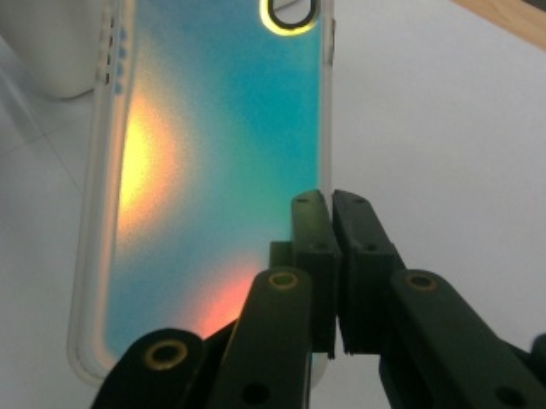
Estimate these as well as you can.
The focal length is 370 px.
Depth estimate for the case at (214, 154), please. (Unit: centimeters)
10.4
camera distance: pixel (357, 179) less than pixel (493, 317)?
no
nearer the camera? pixel (519, 188) or pixel (152, 317)
pixel (152, 317)
